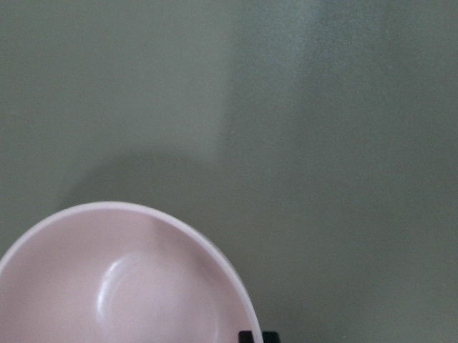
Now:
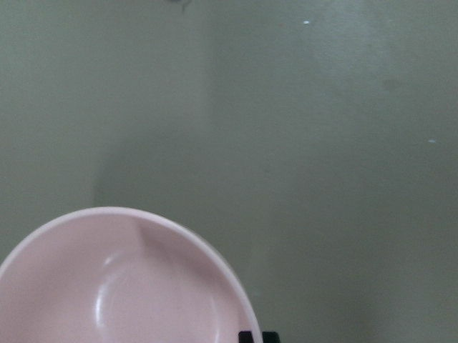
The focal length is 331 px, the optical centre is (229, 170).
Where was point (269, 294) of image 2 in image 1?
[44, 122]
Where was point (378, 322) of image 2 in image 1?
[154, 167]
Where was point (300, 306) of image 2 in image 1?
[75, 140]
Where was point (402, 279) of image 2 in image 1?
[188, 124]
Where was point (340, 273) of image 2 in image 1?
[125, 108]
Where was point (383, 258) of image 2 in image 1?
[173, 97]
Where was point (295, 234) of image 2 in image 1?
[84, 56]
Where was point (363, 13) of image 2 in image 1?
out of view
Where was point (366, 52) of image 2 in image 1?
out of view
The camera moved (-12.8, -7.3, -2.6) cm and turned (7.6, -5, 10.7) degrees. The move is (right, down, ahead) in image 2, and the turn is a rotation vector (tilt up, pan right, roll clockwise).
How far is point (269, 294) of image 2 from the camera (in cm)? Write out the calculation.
Match in image 1: (44, 122)
Lens distortion: small
Without the rotation = (44, 122) rotated by (-7.6, 5, -10.7) degrees = (79, 198)
Disparity in x = 79 - 269 = -190 px
Pixels from centre = 79 - 229 = -150 px
Depth = (focal length * move right - pixels from centre * move ahead) / disparity = (331 * (-12.8) - (-150) * (-2.6)) / (-190) = (-4236.8 - 390) / (-190) = -4626.8 / (-190) = 24.4 cm
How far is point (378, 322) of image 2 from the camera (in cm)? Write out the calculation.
Match in image 1: (154, 167)
Lens distortion: small
Without the rotation = (154, 167) rotated by (-7.6, 5, -10.7) degrees = (188, 222)
Disparity in x = 188 - 378 = -190 px
Pixels from centre = 188 - 229 = -41 px
Depth = (focal length * move right - pixels from centre * move ahead) / disparity = (331 * (-12.8) - (-41) * (-2.6)) / (-190) = (-4236.8 - 106.6) / (-190) = -4343.4 / (-190) = 22.9 cm
